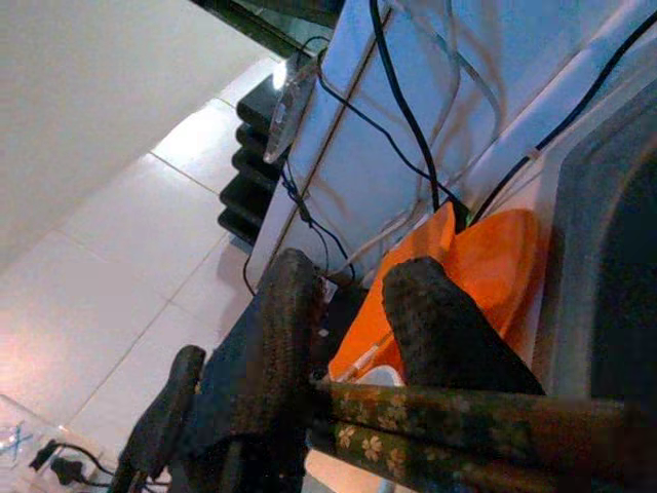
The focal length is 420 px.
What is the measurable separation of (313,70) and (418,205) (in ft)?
0.672

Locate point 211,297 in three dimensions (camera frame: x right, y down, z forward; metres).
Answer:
(-0.246, 0.122, 0.871)

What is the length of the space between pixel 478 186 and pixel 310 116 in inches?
8.22

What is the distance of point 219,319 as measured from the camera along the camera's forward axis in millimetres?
854

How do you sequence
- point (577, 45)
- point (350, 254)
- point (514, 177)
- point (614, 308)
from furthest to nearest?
point (350, 254) → point (514, 177) → point (577, 45) → point (614, 308)

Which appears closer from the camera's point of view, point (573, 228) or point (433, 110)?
point (573, 228)

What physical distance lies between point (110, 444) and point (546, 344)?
76.2 cm

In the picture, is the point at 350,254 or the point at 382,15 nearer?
the point at 382,15

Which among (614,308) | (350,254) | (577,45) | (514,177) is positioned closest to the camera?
(614,308)

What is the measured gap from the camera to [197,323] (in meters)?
0.842

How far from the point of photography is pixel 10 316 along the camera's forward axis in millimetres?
767

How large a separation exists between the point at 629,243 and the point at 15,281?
38.19 inches

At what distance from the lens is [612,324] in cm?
21.8

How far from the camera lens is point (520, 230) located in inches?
12.27

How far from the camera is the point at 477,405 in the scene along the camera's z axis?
0.058 m

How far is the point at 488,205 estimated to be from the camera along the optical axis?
16.95 inches

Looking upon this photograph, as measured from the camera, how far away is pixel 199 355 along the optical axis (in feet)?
0.665

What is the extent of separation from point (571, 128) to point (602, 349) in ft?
0.731

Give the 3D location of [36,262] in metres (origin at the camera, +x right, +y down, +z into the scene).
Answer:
(-0.588, 0.046, 0.822)

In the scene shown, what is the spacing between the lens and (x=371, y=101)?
0.436 metres

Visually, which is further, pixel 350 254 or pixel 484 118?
pixel 350 254

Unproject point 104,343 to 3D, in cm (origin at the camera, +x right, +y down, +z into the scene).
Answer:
(-43.0, 20.0, 78.5)

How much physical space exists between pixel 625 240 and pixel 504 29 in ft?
0.679
